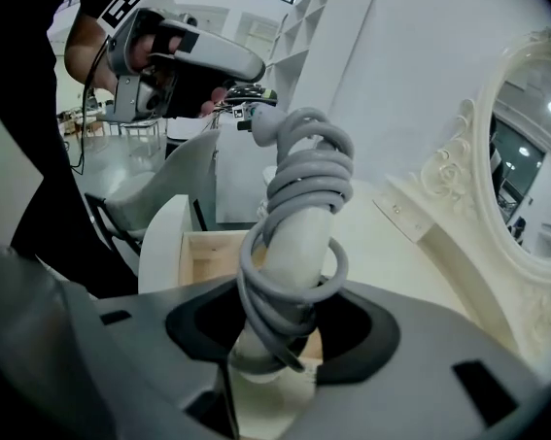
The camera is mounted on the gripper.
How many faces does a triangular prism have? Five faces
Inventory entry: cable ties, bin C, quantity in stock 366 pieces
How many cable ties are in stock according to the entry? There are 366 pieces in stock.
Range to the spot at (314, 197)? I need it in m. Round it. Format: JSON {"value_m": 0.08}
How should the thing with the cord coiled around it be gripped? Firmly, without snagging the cord
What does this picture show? A gripper holds a pale cylindrical object wrapped in a grey cord over an open drawer at a white dressing table, while a person at the left holds another device.
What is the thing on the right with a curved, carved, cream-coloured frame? It is a mirror.
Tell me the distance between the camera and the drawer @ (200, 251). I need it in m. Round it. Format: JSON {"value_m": 0.26}
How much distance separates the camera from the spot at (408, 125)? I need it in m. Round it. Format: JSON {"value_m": 0.33}
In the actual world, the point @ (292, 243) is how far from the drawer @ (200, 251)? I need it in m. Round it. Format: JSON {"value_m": 0.24}
